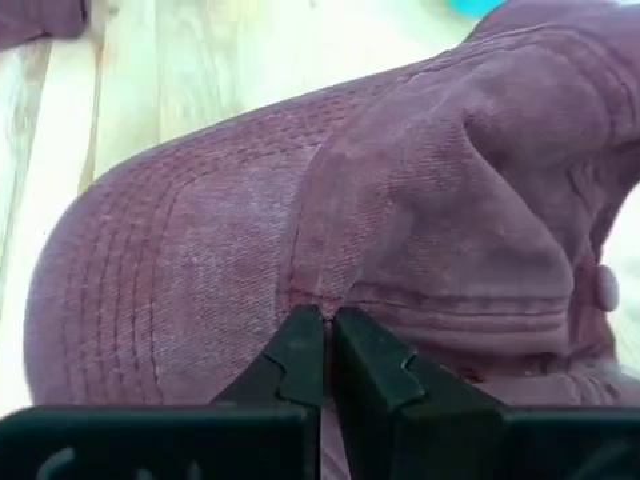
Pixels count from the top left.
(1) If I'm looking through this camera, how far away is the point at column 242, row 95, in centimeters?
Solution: 32.9 centimeters
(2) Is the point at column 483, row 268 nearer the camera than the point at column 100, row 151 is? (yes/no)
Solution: Yes
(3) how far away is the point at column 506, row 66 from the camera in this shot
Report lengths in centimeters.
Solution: 11.5 centimeters
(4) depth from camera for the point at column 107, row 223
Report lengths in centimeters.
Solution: 12.6 centimeters
